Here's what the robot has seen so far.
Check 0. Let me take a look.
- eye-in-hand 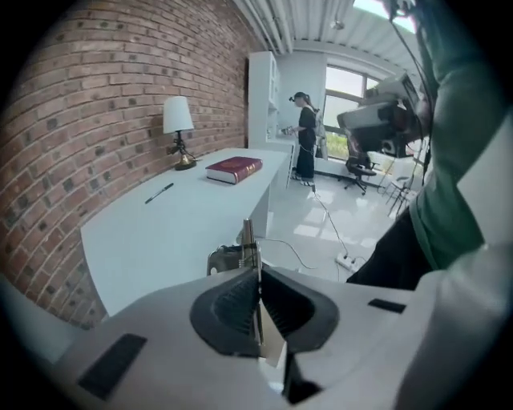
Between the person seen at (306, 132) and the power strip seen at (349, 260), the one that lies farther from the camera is the person.
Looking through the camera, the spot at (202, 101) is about 69 cm away.
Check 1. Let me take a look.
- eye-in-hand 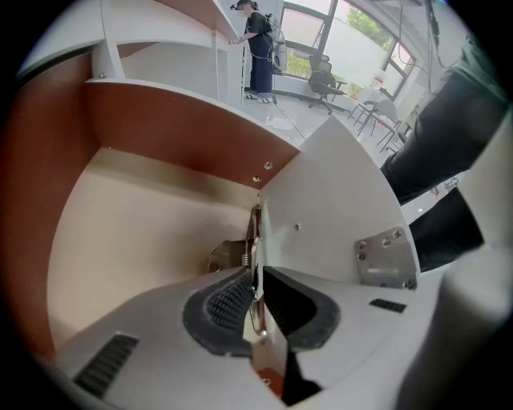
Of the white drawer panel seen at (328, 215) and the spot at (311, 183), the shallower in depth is the white drawer panel seen at (328, 215).
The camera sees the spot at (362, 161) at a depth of 8 cm.
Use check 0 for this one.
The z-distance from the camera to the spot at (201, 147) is 83 cm.
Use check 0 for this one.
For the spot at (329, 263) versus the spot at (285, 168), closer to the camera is the spot at (329, 263).
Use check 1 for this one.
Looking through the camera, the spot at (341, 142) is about 9 cm away.
